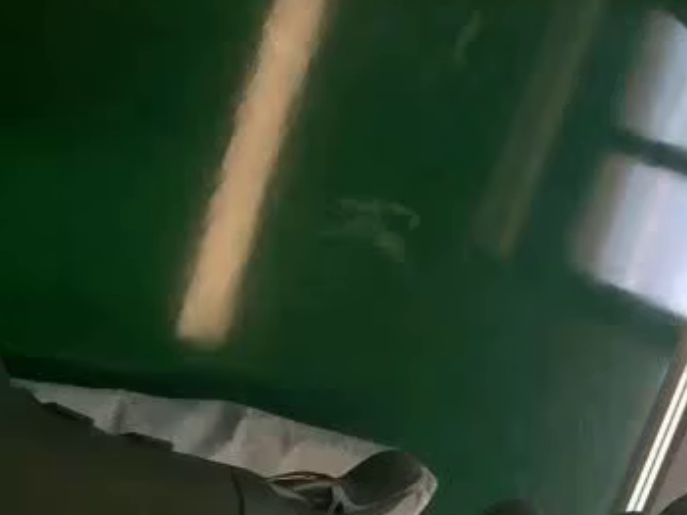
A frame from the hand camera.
From the camera's viewpoint, the farther of point (x=512, y=397) and point (x=210, y=383) is point (x=512, y=397).
In this image, the depth of point (x=678, y=36) is roughly 55.5 cm.
The depth of point (x=105, y=154) is 34.3 cm.
